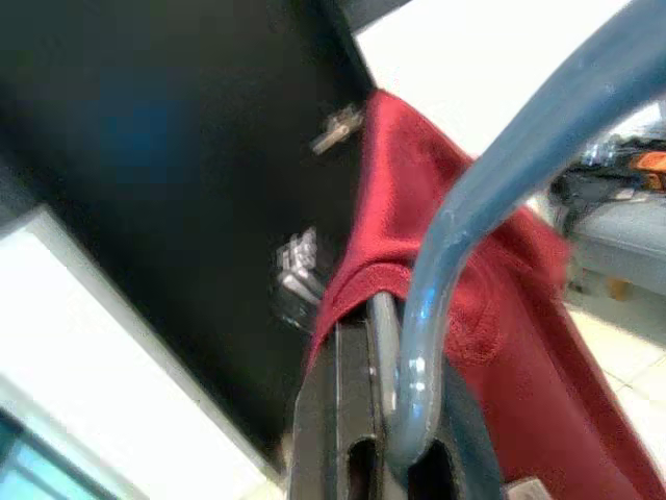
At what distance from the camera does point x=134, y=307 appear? 98.0 centimetres
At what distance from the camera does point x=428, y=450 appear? 6.5 centimetres
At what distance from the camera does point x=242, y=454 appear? 115.0 centimetres
